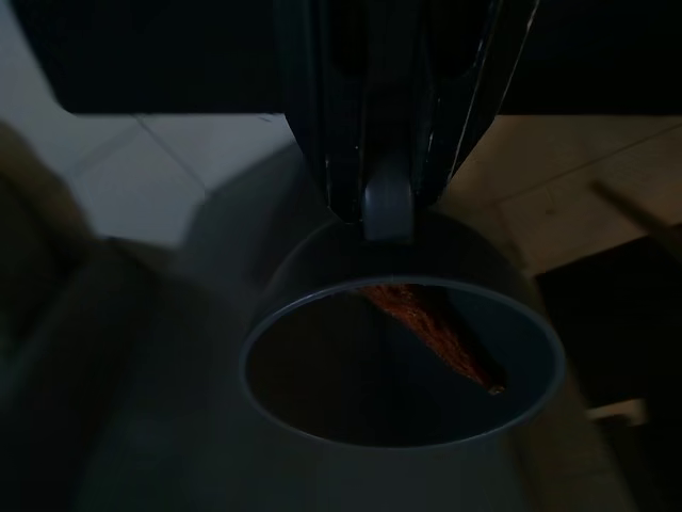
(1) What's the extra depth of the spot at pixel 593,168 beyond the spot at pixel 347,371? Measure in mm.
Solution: 794 mm.
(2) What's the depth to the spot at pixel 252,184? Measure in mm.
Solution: 906 mm.
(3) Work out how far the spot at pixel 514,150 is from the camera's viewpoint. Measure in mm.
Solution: 926 mm.
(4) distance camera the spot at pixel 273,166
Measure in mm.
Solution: 906 mm.
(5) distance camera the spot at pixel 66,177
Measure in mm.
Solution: 952 mm.
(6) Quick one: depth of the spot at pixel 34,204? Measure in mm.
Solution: 929 mm.
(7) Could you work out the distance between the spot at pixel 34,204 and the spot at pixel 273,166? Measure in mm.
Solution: 540 mm.
